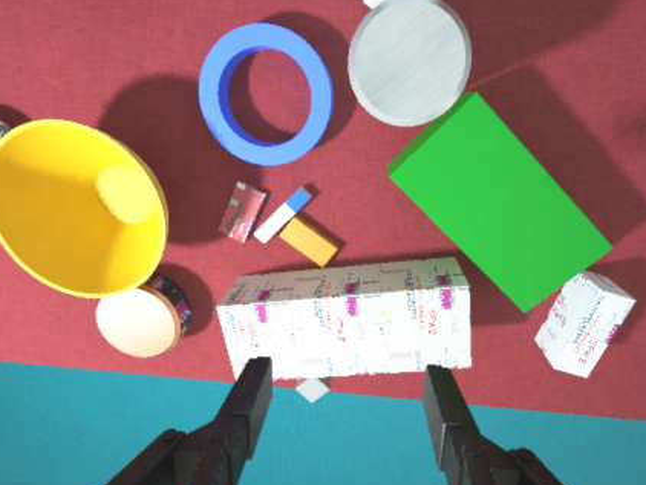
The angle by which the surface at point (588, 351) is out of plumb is 90°.
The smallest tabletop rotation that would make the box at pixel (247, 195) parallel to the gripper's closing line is 65°.
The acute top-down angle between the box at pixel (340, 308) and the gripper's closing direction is 9°.
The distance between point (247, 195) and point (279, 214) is 0.034 metres.
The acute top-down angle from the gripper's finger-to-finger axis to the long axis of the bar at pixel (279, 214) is 46°.
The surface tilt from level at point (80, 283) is 71°.
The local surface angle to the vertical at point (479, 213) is 90°.
